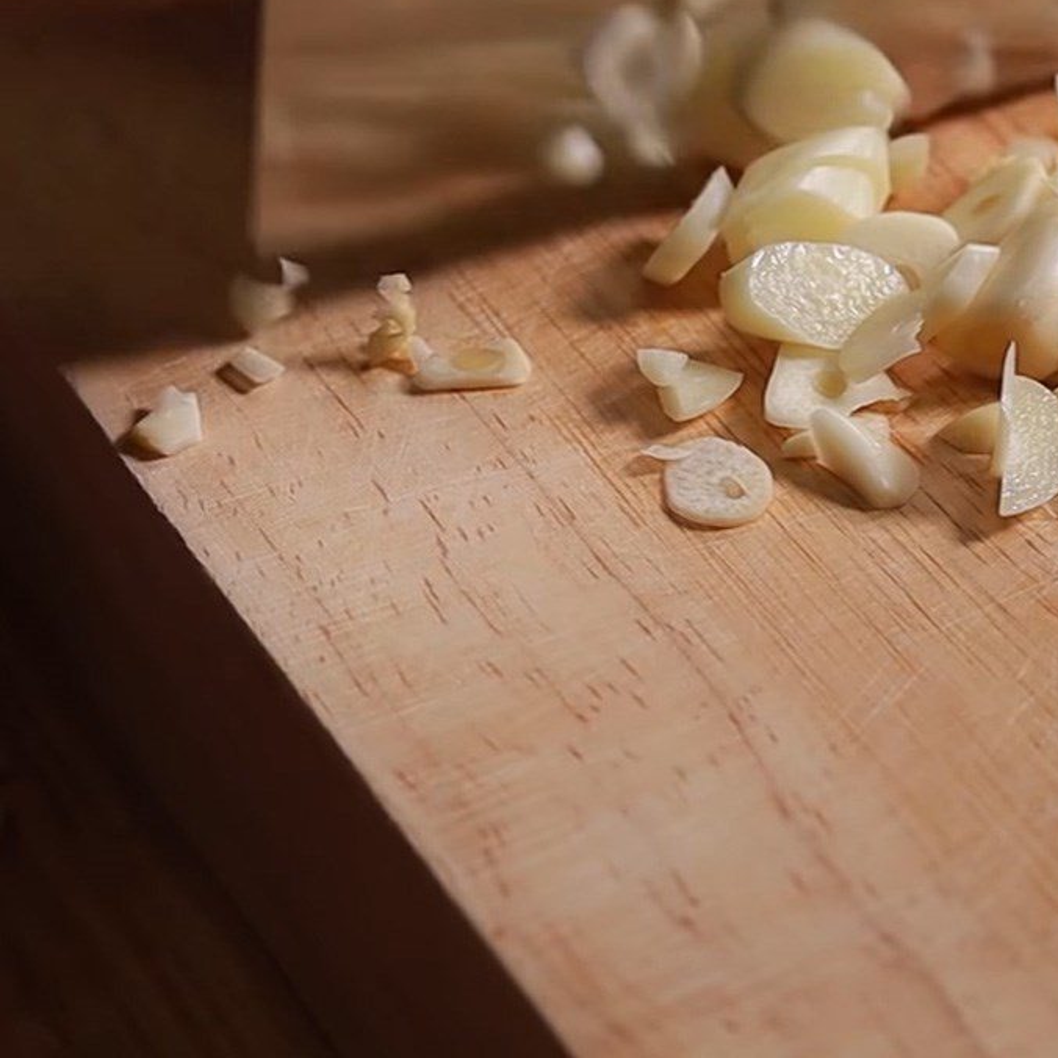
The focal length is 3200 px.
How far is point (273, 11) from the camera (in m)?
0.309
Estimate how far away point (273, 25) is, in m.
0.310
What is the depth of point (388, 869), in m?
0.279
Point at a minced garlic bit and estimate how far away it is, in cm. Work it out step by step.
Location: (714, 482)
Edge pixels: (644, 451), (772, 500)
Size in the image = √((772 − 644)² + (500 − 451)²) = 137 px
Actual size ≈ 1.3 cm
Depth = focal length × actual size / size in the image = 3200 × 1.3 / 137 = 30.4 cm
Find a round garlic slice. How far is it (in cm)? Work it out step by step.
Location: (806, 291)
Edge pixels: (722, 299), (905, 284)
Size in the image = √((905 − 722)² + (299 − 284)²) = 184 px
Actual size ≈ 1.9 cm
Depth = focal length × actual size / size in the image = 3200 × 1.9 / 184 = 33.0 cm
